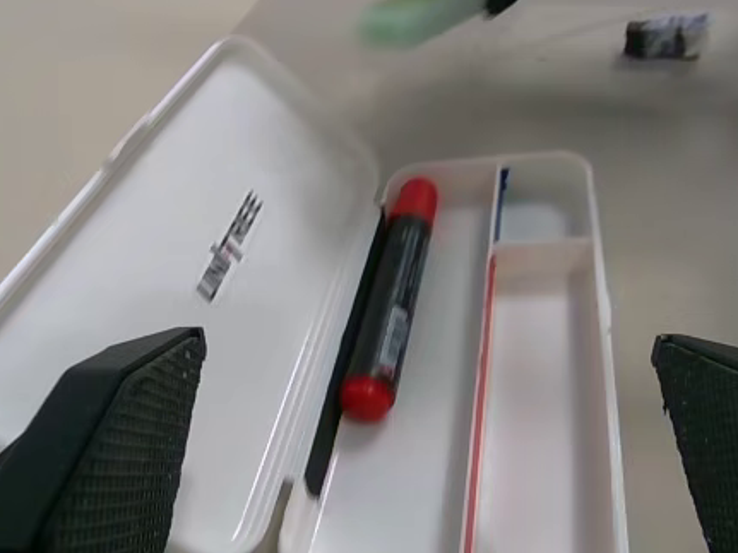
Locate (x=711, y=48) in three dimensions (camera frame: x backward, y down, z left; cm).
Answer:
(-35.1, -11.9, -17.9)

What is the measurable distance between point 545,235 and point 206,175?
0.13 meters

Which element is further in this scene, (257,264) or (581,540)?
(257,264)

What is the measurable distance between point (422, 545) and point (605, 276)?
0.388 feet

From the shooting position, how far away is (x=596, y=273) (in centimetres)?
22.2

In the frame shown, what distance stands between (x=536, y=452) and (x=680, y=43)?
0.845ft

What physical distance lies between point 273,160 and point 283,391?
0.09 m

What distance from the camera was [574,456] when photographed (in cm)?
18.0

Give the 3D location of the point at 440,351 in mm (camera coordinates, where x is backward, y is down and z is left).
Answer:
(-222, 25, -24)

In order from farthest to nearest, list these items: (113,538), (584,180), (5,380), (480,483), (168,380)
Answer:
(584,180) > (480,483) > (5,380) > (168,380) > (113,538)

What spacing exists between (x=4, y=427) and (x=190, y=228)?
80 mm

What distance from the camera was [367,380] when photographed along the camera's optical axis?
0.20 meters

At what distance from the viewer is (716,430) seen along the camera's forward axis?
8.3 cm

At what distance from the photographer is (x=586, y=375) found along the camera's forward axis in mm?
202

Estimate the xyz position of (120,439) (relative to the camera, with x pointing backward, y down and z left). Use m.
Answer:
(-0.072, 0.017, 0.026)

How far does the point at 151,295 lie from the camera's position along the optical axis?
17.9cm

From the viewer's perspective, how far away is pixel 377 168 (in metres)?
0.32

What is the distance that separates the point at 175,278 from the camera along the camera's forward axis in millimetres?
187

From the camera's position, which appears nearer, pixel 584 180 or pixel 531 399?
pixel 531 399

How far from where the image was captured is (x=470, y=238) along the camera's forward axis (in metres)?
0.27

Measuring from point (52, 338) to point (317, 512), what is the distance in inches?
3.25

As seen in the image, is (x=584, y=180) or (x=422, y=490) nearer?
(x=422, y=490)

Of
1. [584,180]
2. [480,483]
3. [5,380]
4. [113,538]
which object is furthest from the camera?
[584,180]
